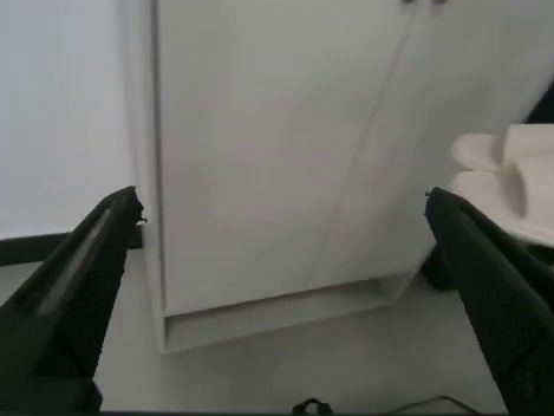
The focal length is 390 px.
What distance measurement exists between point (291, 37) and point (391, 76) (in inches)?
5.19

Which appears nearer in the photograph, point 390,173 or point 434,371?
point 390,173

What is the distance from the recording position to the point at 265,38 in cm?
32.2

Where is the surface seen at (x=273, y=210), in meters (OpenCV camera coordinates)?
(-0.006, 0.004, 0.484)

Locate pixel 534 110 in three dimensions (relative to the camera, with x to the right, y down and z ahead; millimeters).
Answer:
(348, -132, 540)

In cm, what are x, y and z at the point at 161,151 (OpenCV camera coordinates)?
(-10.9, -5.3, 35.3)

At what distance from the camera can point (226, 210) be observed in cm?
44.8

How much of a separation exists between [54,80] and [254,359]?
0.55 m

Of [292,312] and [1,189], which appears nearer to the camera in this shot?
[1,189]

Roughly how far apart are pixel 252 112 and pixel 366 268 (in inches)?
16.70

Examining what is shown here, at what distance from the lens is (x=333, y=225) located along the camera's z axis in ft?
1.83

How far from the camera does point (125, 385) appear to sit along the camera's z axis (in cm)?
60.0

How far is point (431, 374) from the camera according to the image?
0.74m

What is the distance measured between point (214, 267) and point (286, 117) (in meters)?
0.24

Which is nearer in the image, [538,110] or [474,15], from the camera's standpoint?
[474,15]

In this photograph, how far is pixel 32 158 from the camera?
0.58m

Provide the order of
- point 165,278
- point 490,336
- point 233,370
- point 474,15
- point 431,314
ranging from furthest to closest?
point 431,314 > point 233,370 > point 165,278 > point 474,15 > point 490,336

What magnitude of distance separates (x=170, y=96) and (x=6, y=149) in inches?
15.59

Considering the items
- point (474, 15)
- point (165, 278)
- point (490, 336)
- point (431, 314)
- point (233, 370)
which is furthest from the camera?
point (431, 314)

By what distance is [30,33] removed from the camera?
0.47m

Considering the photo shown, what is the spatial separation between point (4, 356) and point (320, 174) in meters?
0.42

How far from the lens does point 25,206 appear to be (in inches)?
24.67

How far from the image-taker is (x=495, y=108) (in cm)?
50.4
